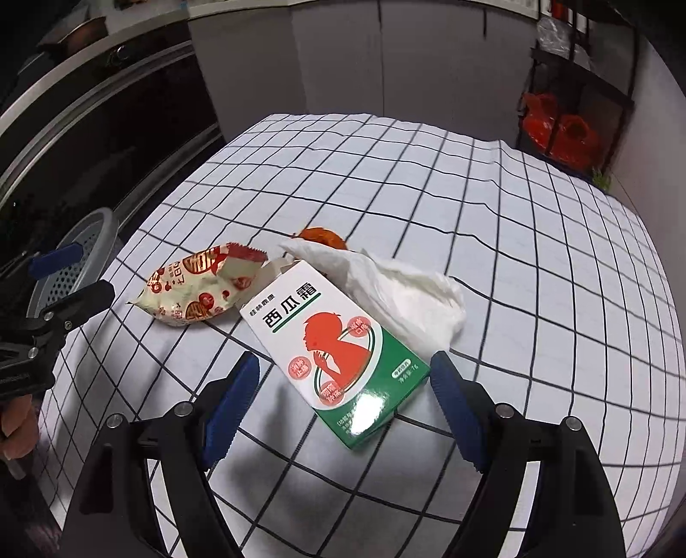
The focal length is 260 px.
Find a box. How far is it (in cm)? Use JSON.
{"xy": [353, 372], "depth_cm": 11.1}
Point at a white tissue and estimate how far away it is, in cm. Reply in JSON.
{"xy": [420, 307], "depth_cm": 13.5}
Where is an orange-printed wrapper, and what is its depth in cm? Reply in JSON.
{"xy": [198, 287], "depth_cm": 14.9}
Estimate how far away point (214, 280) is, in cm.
14.7
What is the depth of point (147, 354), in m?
0.158
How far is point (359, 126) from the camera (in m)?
0.316
